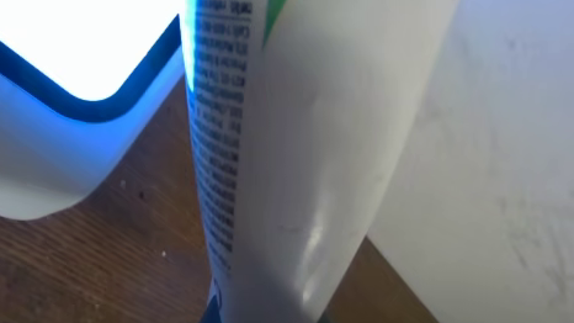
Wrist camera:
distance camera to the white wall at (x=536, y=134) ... 21 centimetres
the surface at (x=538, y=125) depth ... 21 centimetres
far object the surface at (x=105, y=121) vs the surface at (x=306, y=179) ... The surface at (x=105, y=121)
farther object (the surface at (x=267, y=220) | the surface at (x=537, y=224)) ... The surface at (x=537, y=224)
